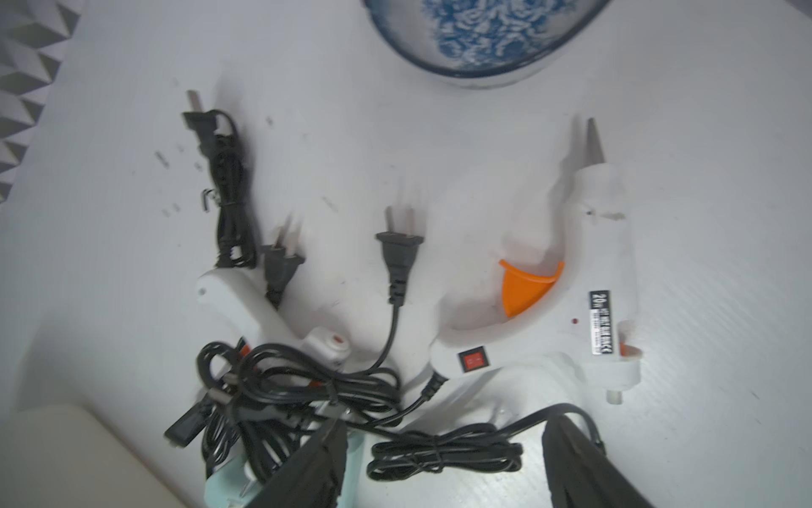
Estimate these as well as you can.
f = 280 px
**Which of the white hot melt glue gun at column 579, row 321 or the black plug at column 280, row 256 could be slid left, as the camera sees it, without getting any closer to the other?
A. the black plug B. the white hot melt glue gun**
A. the black plug

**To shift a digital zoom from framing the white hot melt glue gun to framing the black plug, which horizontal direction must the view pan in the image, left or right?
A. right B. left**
B. left

